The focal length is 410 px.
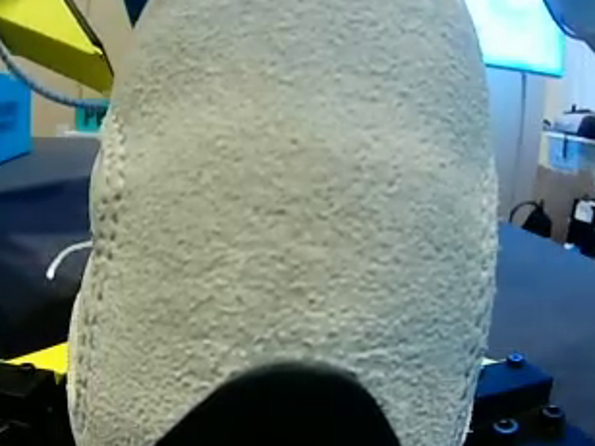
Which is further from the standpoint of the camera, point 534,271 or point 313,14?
point 534,271

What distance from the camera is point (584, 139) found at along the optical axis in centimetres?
225.4

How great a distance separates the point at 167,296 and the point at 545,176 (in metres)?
3.115

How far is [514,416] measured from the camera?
0.070 metres

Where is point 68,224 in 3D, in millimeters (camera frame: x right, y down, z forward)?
(-182, 5, 290)

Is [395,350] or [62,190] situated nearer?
[395,350]

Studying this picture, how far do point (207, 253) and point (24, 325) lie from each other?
0.519 ft

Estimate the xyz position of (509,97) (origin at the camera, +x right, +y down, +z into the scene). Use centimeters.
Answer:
(115.6, -64.0, 191.5)

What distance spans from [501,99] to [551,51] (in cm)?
48.2

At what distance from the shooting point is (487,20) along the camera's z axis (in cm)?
162.0

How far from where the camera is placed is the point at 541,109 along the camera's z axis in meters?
2.542

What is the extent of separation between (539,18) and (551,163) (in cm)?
138.3

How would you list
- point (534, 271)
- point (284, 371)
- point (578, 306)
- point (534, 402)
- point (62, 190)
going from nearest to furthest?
point (284, 371) → point (534, 402) → point (578, 306) → point (534, 271) → point (62, 190)

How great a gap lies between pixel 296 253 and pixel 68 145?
858mm

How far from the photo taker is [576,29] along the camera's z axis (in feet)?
1.661

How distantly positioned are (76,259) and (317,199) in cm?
23.2

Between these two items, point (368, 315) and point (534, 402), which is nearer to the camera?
point (368, 315)

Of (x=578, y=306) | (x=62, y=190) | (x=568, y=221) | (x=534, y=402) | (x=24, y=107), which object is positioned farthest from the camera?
(x=568, y=221)

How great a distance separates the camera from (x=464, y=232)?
53 mm

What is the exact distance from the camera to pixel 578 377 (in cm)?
15.0

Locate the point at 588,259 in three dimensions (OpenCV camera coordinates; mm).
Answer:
(285, 42, 324)

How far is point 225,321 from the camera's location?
0.046 m

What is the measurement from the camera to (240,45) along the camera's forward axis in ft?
0.167
